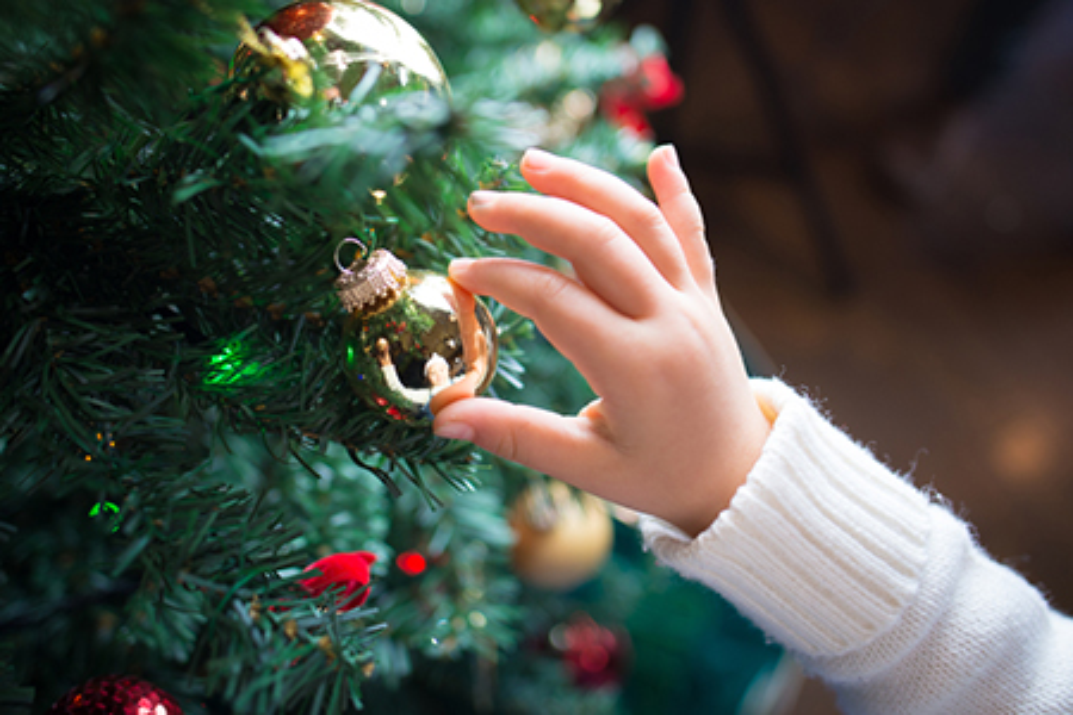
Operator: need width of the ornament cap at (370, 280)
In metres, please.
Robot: Around 0.017 m
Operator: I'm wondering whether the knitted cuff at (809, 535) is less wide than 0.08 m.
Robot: Yes
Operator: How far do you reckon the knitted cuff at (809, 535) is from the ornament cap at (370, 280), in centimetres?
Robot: Around 14.5 cm
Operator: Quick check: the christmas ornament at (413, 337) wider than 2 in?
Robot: No
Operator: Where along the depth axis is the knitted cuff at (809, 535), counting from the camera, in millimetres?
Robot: Around 249 mm
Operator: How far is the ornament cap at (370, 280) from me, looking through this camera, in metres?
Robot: Around 0.207 m
